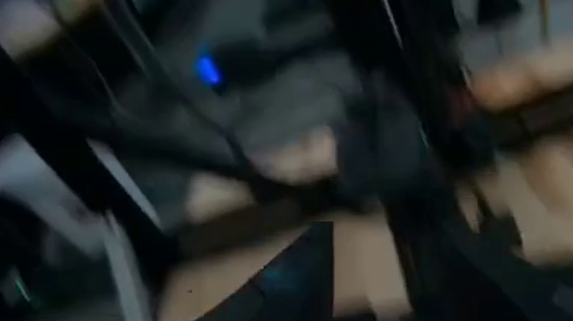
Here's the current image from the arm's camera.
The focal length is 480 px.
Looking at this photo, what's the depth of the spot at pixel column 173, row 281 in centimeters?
60.1 cm

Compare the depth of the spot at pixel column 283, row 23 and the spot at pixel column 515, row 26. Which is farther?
The spot at pixel column 515, row 26

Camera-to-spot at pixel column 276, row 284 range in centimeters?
7.5 cm

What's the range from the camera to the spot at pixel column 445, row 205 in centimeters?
34.5 cm

